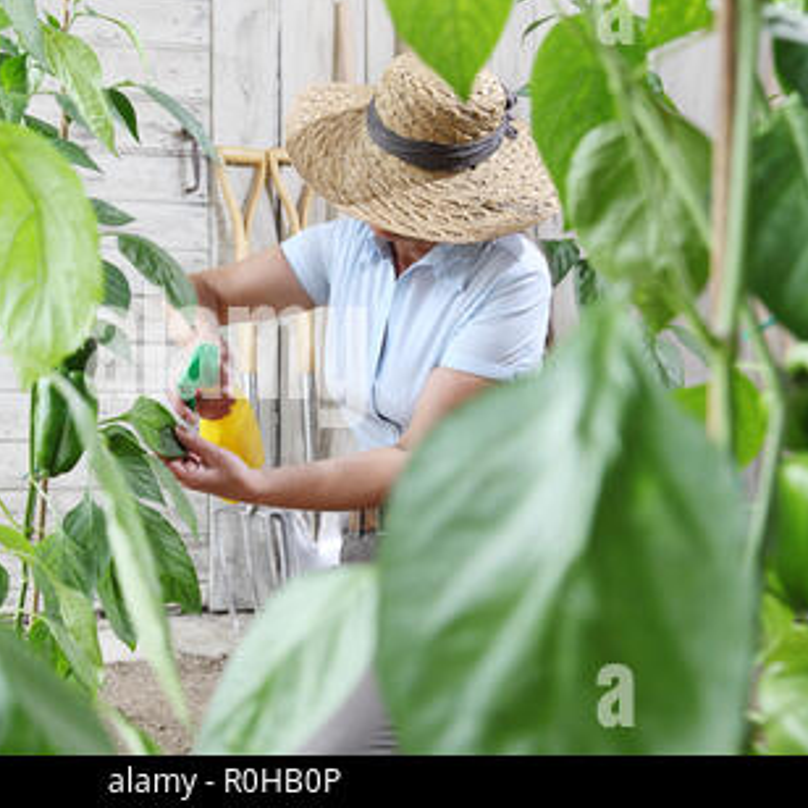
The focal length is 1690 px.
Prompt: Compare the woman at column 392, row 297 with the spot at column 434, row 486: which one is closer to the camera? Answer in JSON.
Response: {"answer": "spot at column 434, row 486"}

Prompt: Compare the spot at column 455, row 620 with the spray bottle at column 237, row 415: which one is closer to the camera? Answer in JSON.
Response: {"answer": "spot at column 455, row 620"}

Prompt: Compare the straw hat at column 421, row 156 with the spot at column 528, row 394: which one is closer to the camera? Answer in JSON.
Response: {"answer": "spot at column 528, row 394"}

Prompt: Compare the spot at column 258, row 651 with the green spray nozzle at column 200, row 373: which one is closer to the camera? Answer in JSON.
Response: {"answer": "spot at column 258, row 651"}

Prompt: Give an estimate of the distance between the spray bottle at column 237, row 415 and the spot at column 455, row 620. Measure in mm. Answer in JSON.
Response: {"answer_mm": 1506}

